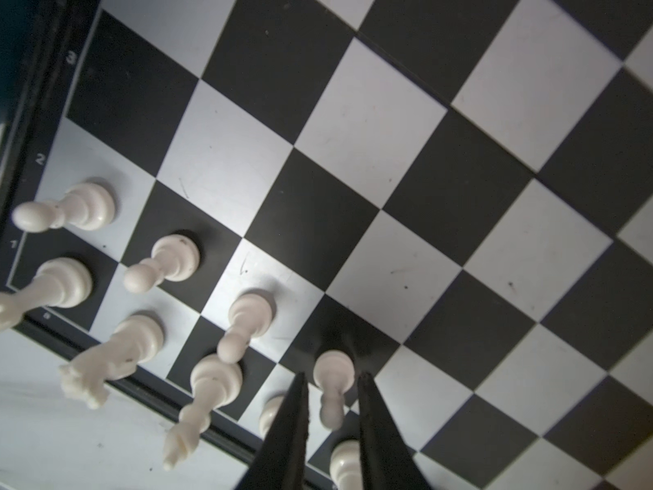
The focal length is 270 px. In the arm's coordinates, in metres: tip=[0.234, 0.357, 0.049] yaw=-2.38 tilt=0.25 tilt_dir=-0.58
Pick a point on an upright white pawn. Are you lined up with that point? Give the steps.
Upright white pawn: pixel (333, 368)
Where the gripper would land: (327, 388)
Offset right in the picture ≈ 0.001 m
Offset up in the picture ≈ 0.001 m
Picture right, in the arm's axes = (cos(yaw), sin(yaw)) = (cos(-2.38), sin(-2.38)) = (-0.724, -0.690)
Picture up, in the arm's axes = (-sin(yaw), cos(yaw)) = (0.690, -0.724)
Move = offset right × picture right + offset up × picture up = 0.001 × (-0.724, -0.690) + 0.001 × (0.690, -0.724) = (0.000, -0.001) m
New position = tip + move = (0.234, 0.357) + (0.000, -0.001) = (0.234, 0.356) m
Length of the move = √(0.000² + (-0.001)²) = 0.001 m
Lined up (within 0.02 m)? 0.001 < 0.02, so yes
